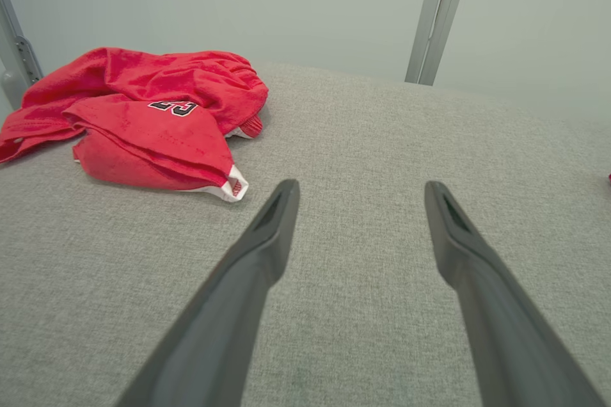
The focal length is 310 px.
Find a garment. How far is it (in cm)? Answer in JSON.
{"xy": [157, 107], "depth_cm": 24.6}
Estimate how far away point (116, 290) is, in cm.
17.2
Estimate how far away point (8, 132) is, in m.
0.25
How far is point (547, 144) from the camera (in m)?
0.35
